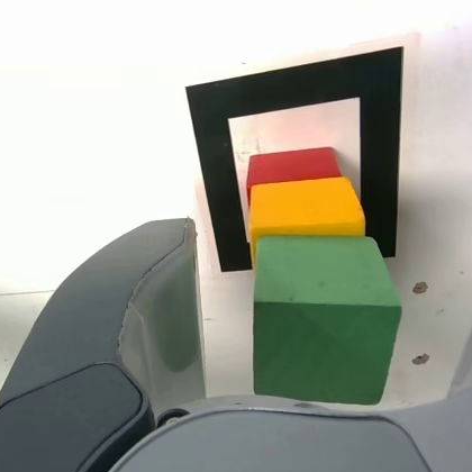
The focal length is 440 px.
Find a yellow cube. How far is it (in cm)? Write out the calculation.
Position in the image: (321, 206)
Edges: (250, 225), (356, 198)
Size in pixels = √((356 − 250)² + (225 − 198)²) = 109 px
Actual size ≈ 4.2 cm
Distance from the camera = focal length × actual size ÷ size in pixels = 440 × 4.2 ÷ 109 = 17.0 cm
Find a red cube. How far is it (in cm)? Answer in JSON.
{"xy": [307, 164], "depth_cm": 20.0}
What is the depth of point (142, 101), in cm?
21.7
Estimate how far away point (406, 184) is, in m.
0.219
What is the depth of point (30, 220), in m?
0.265
